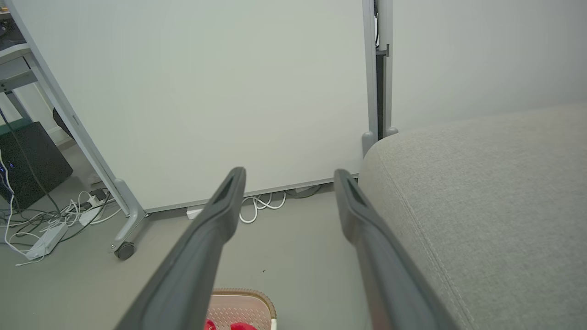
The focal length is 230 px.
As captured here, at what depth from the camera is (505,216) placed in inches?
9.11

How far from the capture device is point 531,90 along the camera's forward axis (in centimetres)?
66.6

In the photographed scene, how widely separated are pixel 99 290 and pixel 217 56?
844 millimetres

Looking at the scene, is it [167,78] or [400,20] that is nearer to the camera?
[400,20]

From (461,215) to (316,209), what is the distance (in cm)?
60.1

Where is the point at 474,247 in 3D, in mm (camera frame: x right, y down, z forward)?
(187, 87, 221)

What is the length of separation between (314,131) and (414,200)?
48.4cm

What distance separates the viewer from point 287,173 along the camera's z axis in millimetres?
839

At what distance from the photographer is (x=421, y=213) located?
28.7cm

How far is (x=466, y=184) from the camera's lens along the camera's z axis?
0.287 m

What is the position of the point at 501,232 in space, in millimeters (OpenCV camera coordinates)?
(217, 72, 219)

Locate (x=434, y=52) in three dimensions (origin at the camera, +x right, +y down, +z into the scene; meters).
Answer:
(0.411, -0.318, 0.625)

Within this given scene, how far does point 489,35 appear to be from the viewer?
23.33 inches

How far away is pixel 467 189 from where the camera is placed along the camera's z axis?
28.0cm

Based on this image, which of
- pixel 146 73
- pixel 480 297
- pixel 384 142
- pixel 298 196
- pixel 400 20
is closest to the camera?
pixel 480 297

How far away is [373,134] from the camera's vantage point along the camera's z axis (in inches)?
29.95

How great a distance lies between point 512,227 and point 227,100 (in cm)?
69.9

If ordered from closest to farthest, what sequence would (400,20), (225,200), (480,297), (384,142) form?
(225,200) → (480,297) → (384,142) → (400,20)

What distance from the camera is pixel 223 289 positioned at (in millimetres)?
451

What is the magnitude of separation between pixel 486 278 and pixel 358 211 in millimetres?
216

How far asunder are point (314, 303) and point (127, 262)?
0.693 m

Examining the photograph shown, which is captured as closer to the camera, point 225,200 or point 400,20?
point 225,200

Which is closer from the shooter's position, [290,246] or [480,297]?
[480,297]
